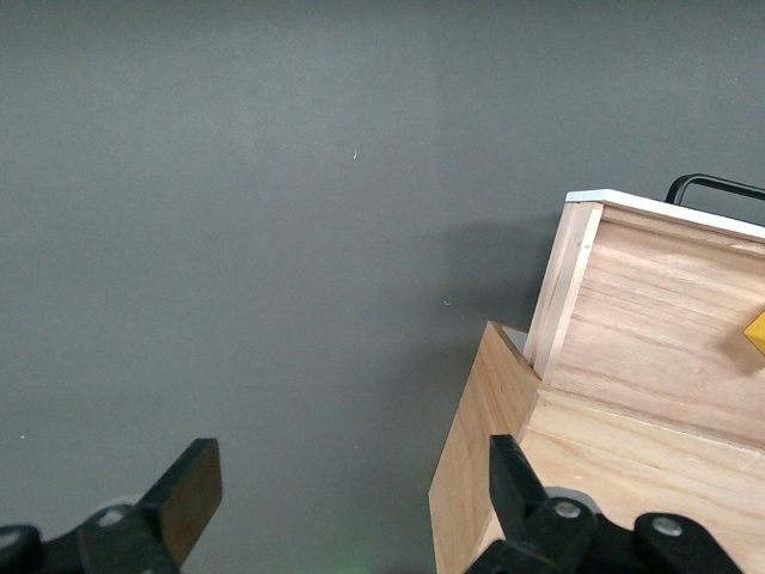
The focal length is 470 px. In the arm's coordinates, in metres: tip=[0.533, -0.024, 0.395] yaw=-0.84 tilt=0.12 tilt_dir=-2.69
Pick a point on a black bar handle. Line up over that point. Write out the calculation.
Black bar handle: at (713, 182)
Where the gripper would land: (388, 275)
Offset right in the image ≈ 0.286 m
Offset up in the image ≈ 0.102 m
Image right, in the arm's axes = (cos(yaw), sin(yaw)) = (cos(-0.84), sin(-0.84)) = (0.667, -0.745)
Image up, in the arm's axes = (-sin(yaw), cos(yaw)) = (0.745, 0.667)
Move = offset right × image right + offset up × image up = 0.286 × (0.667, -0.745) + 0.102 × (0.745, 0.667) = (0.267, -0.145) m
Goal = tip + move = (0.533, -0.024) + (0.267, -0.145) = (0.800, -0.169) m
Distance to move = √(0.267² + (-0.145)²) = 0.304 m
Already lined up (within 0.02 m)? 0.304 ≥ 0.02, so no
